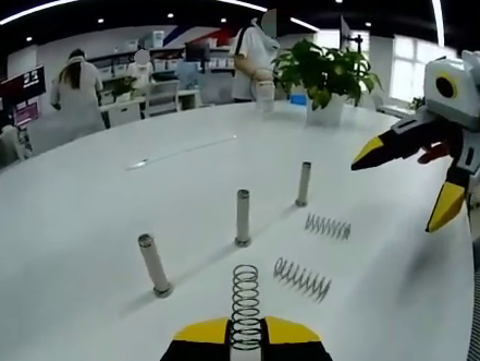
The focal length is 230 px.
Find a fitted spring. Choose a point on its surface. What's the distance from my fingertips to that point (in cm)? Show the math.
Where the fingertips would meet: at (255, 320), depth ≈ 11.6 cm
Fitted spring: at (319, 225), depth ≈ 26.3 cm
Ahead = object depth - fingertip depth = 26.3 - 11.6 = 14.7 cm
Right of the fingertips ≈ 7.9 cm
Down from the fingertips ≈ -4.4 cm
Total distance = √(ahead² + right² + down²) = √(14.7² + 7.9² + (-4.4)²) = 17.3 cm
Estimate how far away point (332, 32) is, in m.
4.081
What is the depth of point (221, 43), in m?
4.589
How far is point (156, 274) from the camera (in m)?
0.164
